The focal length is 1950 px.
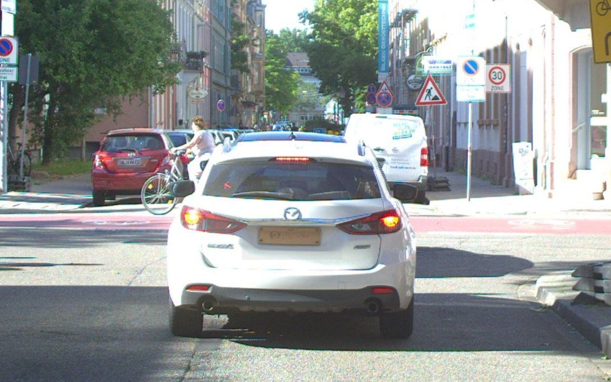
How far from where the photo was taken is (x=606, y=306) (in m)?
16.1

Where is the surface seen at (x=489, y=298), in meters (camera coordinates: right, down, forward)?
(1.72, 1.00, 18.24)

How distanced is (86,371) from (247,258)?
1.63 meters

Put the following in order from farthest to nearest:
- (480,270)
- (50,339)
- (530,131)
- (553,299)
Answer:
1. (530,131)
2. (480,270)
3. (553,299)
4. (50,339)

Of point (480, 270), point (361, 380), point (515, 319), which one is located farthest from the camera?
point (480, 270)

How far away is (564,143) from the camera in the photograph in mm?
41748

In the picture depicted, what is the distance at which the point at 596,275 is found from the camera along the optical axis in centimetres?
1991

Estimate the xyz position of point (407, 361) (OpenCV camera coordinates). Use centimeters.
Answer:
(70, 115, 1331)

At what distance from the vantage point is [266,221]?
1362cm

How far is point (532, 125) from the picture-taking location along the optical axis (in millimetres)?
47164

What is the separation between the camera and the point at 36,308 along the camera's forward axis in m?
16.8

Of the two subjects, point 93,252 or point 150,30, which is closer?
point 93,252

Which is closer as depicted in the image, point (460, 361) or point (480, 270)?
point (460, 361)

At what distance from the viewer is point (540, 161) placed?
139 ft

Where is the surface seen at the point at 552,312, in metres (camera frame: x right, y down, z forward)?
(2.15, 1.05, 16.96)

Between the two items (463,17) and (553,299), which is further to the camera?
(463,17)

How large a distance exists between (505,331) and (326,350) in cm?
209

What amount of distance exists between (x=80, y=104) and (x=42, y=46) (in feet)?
33.9

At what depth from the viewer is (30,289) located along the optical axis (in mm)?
18503

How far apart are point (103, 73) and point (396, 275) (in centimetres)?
3823

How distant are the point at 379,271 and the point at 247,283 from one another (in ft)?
3.04

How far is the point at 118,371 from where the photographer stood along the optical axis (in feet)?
41.4

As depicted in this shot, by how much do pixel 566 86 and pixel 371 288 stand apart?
86.6 ft
